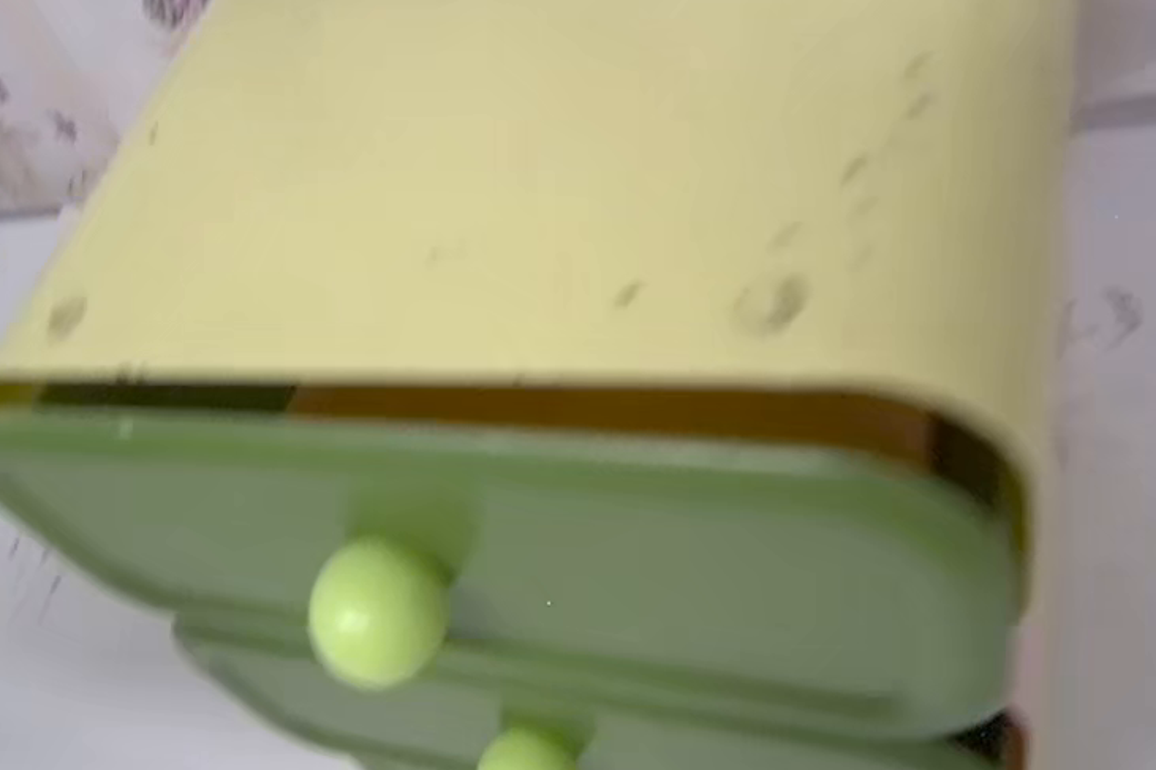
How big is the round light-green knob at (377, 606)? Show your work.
Actual span ≈ 2.4 cm
Edges: (377, 538), (377, 688)
Span in pixels = 688 - 538 = 150 px
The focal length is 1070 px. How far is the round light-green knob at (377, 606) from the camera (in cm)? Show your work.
Depth = focal length * actual span / span in pixels = 1070 * 2.4 / 150 = 17.1 cm
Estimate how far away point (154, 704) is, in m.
0.456
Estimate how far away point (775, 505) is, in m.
0.135
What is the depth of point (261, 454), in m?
0.171
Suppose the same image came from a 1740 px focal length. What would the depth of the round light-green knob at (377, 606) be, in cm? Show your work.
Depth = focal length * actual span / span in pixels = 1740 * 2.4 / 150 = 27.8 cm
